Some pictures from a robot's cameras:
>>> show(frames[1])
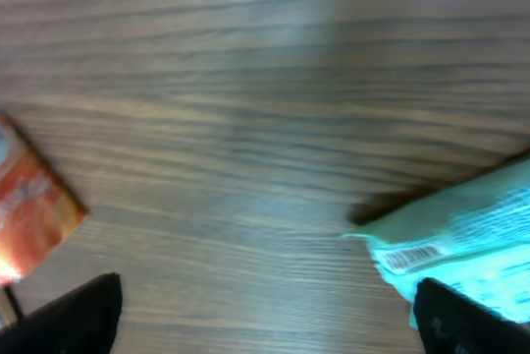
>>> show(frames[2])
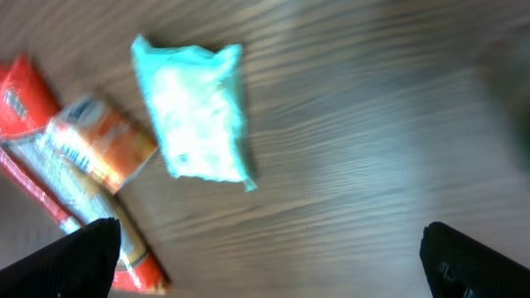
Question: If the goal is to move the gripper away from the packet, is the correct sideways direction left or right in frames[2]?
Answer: Right

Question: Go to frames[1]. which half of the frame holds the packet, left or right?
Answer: Left

